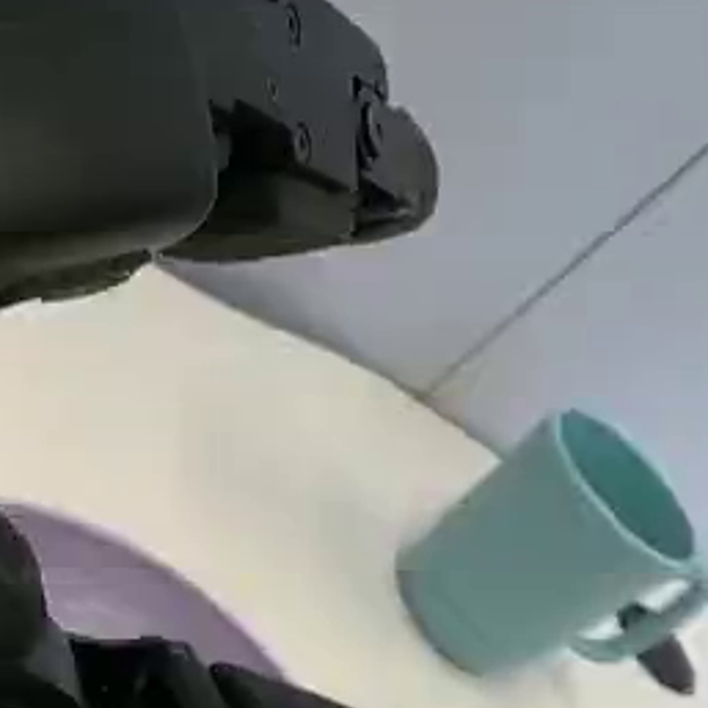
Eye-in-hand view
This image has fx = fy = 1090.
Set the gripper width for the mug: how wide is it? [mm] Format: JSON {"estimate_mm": 116}
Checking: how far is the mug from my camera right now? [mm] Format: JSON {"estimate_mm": 408}
